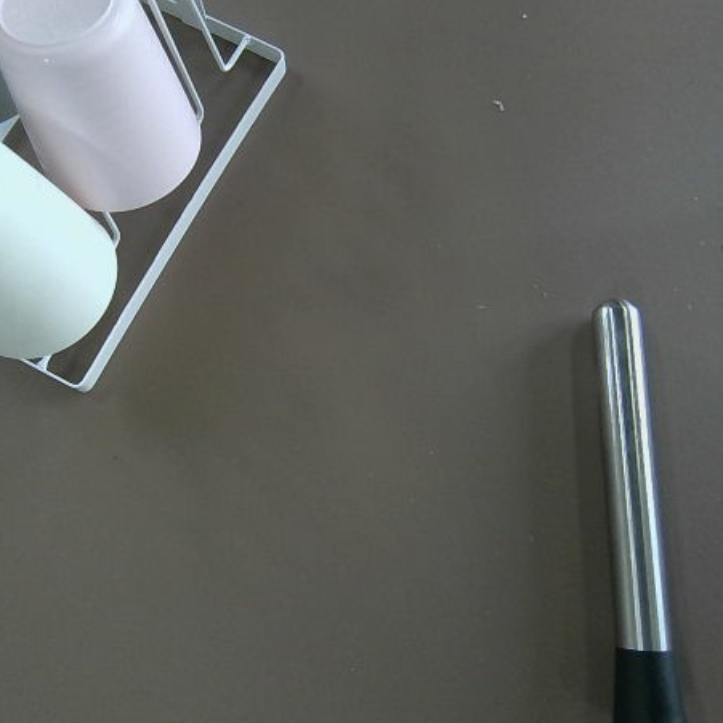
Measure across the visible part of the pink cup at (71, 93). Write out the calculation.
True size ~ 6.3 cm
Endpoints: (22, 118), (163, 48)
Apparent size = sqrt((163 - 22)**2 + (118 - 48)**2) = 157 px
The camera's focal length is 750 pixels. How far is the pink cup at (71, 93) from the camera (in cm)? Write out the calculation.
Depth = focal length * true size / apparent size = 750 * 6.3 / 157 = 30.1 cm
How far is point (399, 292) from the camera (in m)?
0.414
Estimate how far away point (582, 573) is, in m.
0.373
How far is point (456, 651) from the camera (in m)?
0.366
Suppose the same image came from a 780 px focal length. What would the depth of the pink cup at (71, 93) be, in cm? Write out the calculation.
Depth = focal length * true size / apparent size = 780 * 6.3 / 157 = 31.3 cm
